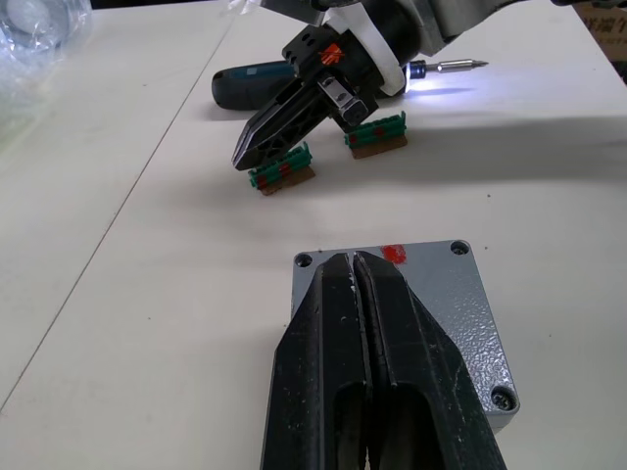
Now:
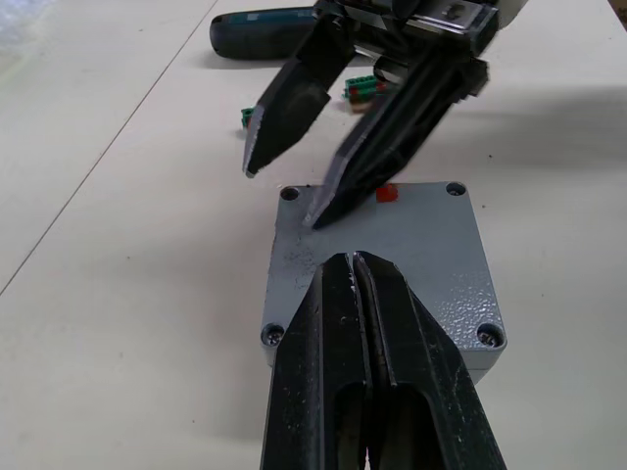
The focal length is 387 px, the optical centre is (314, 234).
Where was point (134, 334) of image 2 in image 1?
[161, 398]
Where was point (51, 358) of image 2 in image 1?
[82, 427]
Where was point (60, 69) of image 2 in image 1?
[70, 129]
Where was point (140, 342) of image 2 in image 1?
[167, 406]
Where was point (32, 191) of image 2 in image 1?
[52, 255]
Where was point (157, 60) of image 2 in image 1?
[162, 114]
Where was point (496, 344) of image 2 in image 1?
[509, 406]
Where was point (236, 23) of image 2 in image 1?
[237, 78]
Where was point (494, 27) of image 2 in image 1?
moved
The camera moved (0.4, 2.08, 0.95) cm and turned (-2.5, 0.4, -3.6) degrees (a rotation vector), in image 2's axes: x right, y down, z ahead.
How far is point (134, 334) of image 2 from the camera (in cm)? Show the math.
In image 1: (161, 398)
Lens distortion: small
Corrected for the turn = (161, 398) rotated by (2.5, -0.4, 3.6) degrees = (151, 369)
Shift in y = 369 − 334 = 35 px
Pixels from centre = 369 − 234 = 135 px
Depth = (focal length × move down − pixels from centre × move ahead) / shift = (387 × 2.08 − 135 × 0.95) / 35 = (804.96 − 128.25) / 35 = 676.71 / 35 = 19.3 cm
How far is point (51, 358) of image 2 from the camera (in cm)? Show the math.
In image 1: (82, 427)
Lens distortion: small
Corrected for the turn = (82, 427) rotated by (2.5, -0.4, 3.6) degrees = (72, 392)
Shift in y = 392 − 358 = 34 px
Pixels from centre = 392 − 234 = 158 px
Depth = (focal length × move down − pixels from centre × move ahead) / shift = (387 × 2.08 − 158 × 0.95) / 34 = (804.96 − 150.1) / 34 = 654.86 / 34 = 19.3 cm
